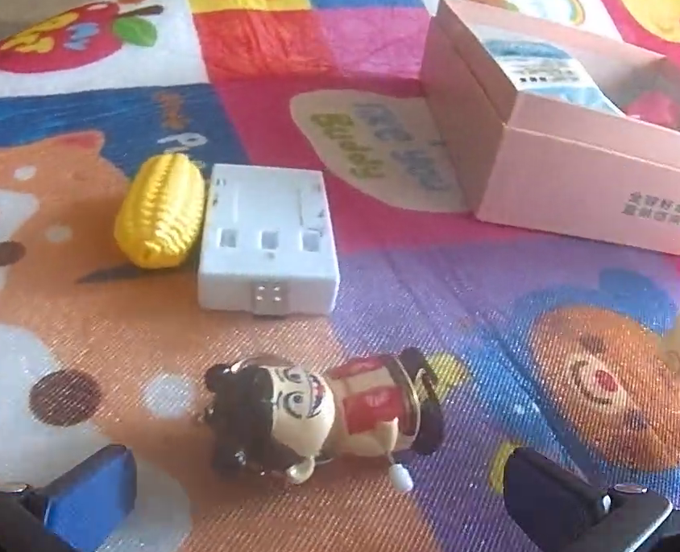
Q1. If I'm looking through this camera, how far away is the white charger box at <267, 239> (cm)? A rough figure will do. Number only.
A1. 22

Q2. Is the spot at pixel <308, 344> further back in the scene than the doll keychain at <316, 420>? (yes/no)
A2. Yes.

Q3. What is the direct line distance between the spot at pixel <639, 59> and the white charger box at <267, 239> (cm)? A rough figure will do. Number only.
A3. 37

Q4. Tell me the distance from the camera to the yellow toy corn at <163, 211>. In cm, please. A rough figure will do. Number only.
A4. 21

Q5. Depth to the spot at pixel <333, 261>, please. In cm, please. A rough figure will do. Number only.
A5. 21

